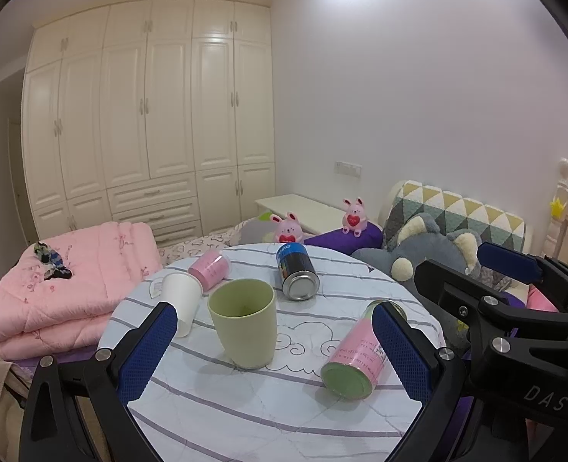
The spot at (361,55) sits 1.11 m from the camera.
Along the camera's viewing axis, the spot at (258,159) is 2.17 m out.
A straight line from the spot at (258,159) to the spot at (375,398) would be 2.17 m long.
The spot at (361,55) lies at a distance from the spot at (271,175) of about 1.44 m.
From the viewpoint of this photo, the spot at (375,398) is 0.21 m away.
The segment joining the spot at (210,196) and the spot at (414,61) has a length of 1.88 m.
